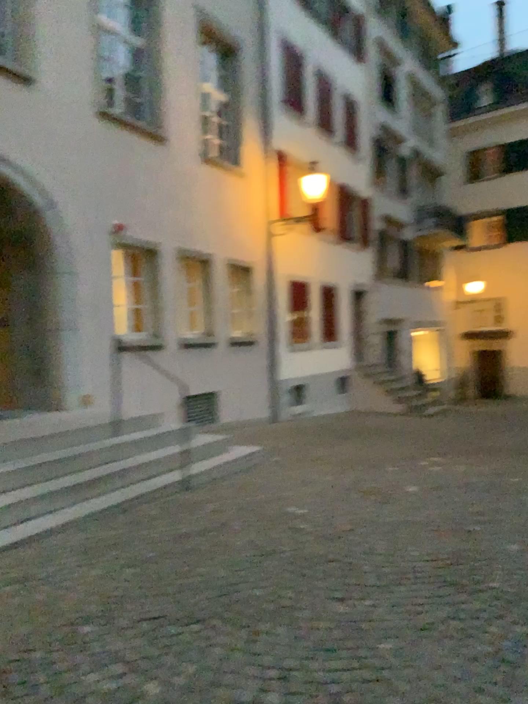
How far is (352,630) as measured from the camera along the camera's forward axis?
9.70 feet

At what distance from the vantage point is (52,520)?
439cm

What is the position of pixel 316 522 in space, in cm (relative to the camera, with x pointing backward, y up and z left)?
(-472, -143, -43)

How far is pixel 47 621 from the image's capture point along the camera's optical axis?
293 cm

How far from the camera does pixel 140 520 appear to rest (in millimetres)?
4594

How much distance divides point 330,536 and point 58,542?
1.95 meters

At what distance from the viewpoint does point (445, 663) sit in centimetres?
267

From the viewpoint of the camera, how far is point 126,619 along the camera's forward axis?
299cm

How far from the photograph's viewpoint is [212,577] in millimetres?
3562

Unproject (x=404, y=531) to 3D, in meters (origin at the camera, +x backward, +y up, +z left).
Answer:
(-4.52, -1.43, -1.09)

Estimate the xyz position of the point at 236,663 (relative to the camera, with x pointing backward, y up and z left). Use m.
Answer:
(-2.62, -1.42, 0.12)

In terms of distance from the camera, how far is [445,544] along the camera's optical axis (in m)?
4.23

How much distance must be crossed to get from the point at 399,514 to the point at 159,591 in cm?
236

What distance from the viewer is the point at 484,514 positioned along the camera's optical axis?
16.1 ft
